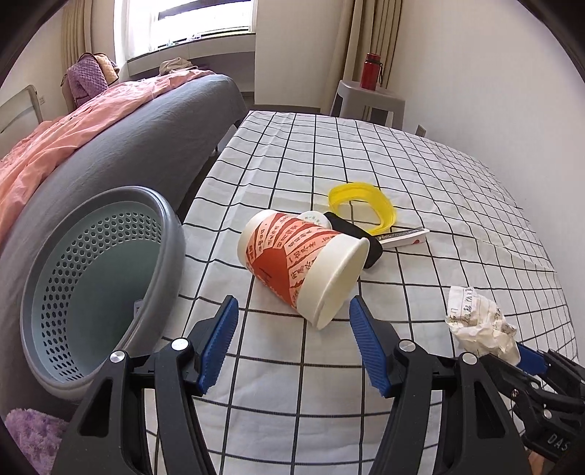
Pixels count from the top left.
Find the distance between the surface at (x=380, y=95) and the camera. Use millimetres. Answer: 740 millimetres
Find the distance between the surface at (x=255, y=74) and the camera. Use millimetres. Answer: 1446 millimetres
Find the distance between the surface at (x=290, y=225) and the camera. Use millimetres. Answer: 152 millimetres
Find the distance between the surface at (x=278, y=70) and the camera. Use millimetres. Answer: 1412 millimetres
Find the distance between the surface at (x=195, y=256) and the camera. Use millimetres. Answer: 196 millimetres
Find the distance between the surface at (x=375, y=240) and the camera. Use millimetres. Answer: 193 millimetres
